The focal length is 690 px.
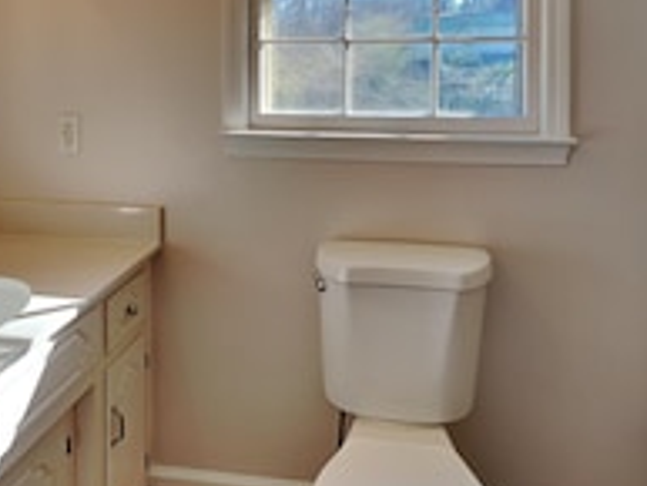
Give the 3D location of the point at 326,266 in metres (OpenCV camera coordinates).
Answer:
(0.01, 0.03, 1.74)

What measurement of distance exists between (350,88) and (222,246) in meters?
0.57

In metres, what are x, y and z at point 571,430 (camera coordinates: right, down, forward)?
(0.65, 0.45, 1.92)

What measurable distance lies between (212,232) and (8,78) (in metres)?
0.75

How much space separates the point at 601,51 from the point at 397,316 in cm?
84

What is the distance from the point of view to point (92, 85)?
191 centimetres

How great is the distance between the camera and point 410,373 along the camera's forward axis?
68.6 inches

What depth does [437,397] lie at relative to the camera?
1.74 m

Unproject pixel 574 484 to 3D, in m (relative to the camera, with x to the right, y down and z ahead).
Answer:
(0.66, 0.59, 1.95)

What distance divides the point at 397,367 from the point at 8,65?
4.50ft

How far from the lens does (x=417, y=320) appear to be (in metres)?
1.72

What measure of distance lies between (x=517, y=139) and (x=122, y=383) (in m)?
1.17

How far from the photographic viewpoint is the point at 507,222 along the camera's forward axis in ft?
5.94

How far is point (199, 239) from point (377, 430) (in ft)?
2.27

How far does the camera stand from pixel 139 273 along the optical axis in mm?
1903

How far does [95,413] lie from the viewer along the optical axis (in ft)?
5.58

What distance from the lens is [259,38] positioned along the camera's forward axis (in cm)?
188

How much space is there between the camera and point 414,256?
1.76 m
